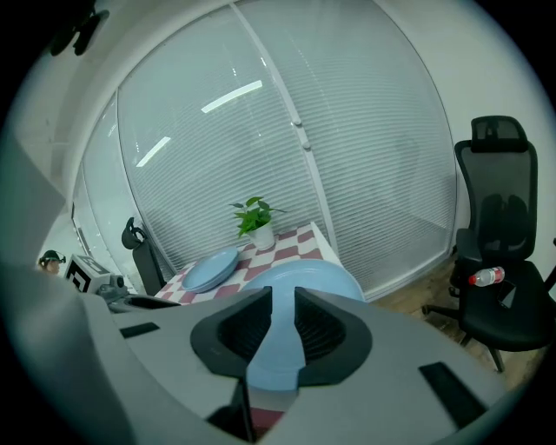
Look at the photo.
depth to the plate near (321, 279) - 9.8 in
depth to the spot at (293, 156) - 21.5 in
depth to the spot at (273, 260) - 16.5 in
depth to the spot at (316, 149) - 20.2 in
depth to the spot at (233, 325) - 2.3 in
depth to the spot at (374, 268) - 27.3 in
